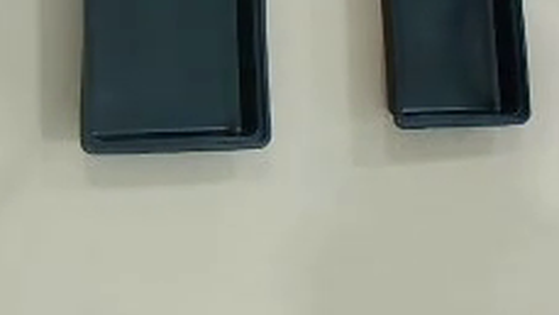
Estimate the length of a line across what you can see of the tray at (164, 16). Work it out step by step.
True span ≈ 12.9 cm
Opposite edges: (85, 17), (263, 15)
Span in pixels = √((263 − 85)² + (17 − 15)²) = 178 px
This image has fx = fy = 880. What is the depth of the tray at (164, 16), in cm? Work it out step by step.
Distance from the camera = focal length × true span / span in pixels = 880 × 12.9 / 178 = 63.8 cm
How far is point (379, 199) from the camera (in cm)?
70.4
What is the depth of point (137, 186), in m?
0.628
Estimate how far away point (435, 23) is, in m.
0.722
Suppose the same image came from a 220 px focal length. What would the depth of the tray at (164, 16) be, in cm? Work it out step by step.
Distance from the camera = focal length × true span / span in pixels = 220 × 12.9 / 178 = 15.9 cm
